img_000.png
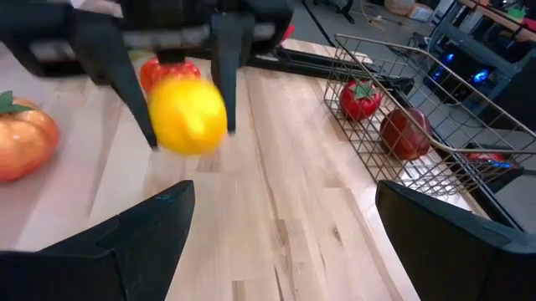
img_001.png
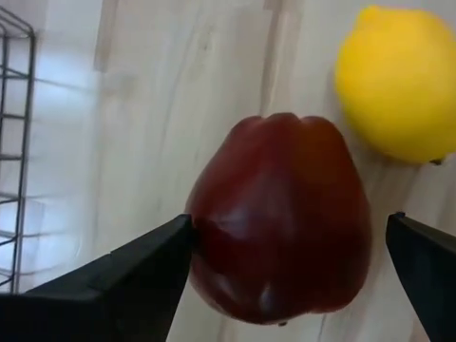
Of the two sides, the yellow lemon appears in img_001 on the right.
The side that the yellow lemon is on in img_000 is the left.
